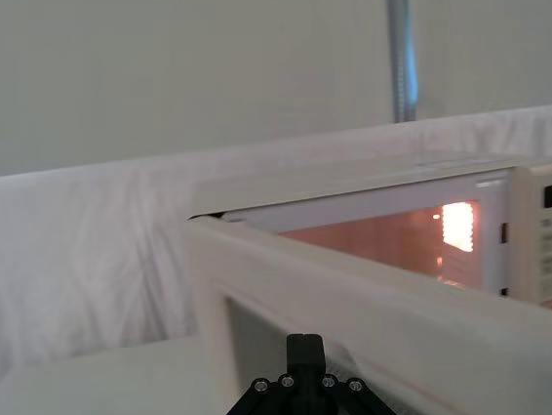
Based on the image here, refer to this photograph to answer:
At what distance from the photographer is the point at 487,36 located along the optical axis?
99.5 centimetres

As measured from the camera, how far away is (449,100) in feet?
3.348

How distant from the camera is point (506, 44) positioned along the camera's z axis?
3.302ft

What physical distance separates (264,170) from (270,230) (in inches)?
14.53

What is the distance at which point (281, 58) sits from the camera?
3.070ft

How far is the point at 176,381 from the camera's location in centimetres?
53.5

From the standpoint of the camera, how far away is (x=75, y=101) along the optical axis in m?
0.885

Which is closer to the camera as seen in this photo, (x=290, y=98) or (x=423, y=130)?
(x=423, y=130)

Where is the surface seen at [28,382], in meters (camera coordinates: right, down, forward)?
(-0.369, 0.261, 0.577)

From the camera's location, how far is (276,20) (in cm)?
91.6

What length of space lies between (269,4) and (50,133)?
0.592 meters

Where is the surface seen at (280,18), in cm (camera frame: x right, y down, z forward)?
(1.1, -45.1, 91.6)

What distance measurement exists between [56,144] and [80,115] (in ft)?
0.285

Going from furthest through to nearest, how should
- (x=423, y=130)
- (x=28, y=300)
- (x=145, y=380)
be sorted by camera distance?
1. (x=423, y=130)
2. (x=28, y=300)
3. (x=145, y=380)

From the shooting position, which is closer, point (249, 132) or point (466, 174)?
point (466, 174)

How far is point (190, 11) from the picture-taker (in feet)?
2.894

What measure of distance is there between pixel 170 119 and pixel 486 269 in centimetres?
76.0
